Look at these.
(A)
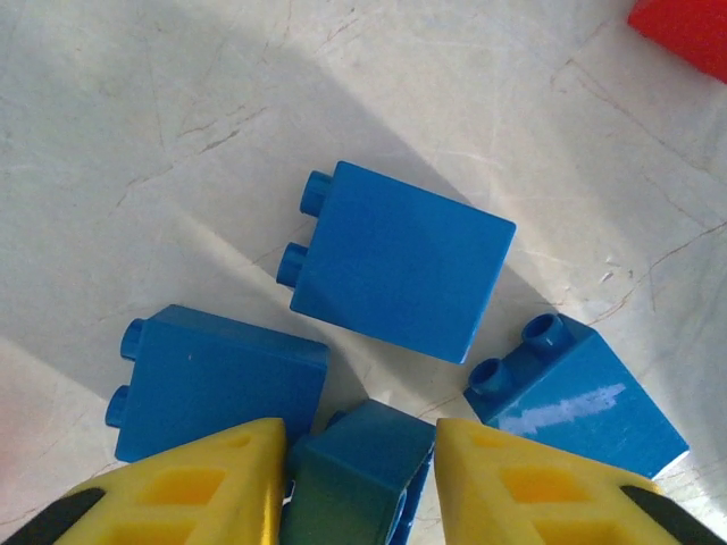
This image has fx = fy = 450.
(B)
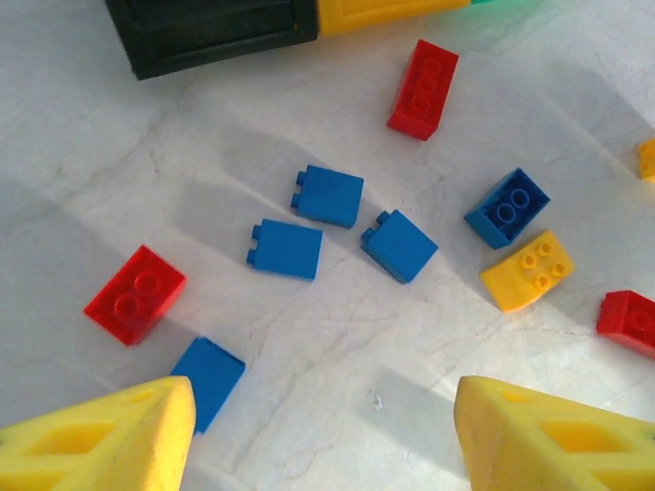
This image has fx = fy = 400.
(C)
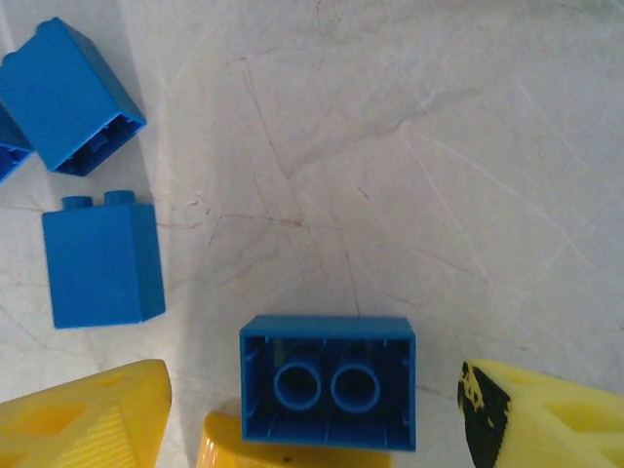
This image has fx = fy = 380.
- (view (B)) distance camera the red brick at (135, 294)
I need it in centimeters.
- about 22.1 cm
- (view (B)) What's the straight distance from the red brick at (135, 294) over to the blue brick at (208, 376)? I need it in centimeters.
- about 6.2 cm
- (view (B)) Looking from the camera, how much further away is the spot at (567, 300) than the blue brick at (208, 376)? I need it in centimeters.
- about 7.7 cm
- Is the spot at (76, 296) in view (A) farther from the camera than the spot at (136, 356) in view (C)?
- no
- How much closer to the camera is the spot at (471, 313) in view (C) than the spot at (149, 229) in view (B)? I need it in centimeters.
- 13.1 cm
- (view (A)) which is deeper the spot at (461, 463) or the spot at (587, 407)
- the spot at (587, 407)
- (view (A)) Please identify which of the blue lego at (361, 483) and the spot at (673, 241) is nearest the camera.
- the blue lego at (361, 483)
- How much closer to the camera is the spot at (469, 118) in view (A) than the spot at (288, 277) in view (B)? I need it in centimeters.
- 15.6 cm
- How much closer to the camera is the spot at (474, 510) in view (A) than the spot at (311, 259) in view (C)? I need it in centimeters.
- 6.0 cm
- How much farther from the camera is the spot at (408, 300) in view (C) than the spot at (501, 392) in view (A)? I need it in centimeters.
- 2.4 cm
